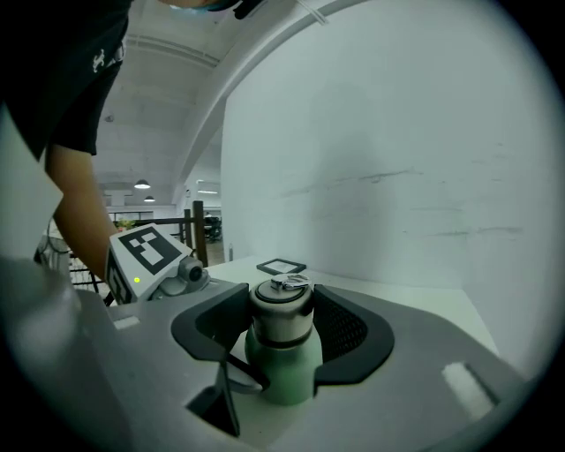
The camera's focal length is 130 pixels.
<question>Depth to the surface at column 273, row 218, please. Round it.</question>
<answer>57cm</answer>
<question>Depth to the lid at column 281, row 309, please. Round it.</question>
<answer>8cm</answer>
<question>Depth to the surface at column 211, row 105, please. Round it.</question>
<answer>113cm</answer>
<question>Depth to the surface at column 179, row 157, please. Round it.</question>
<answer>269cm</answer>
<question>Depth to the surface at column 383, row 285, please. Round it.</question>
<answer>29cm</answer>
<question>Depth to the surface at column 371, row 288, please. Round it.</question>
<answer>29cm</answer>
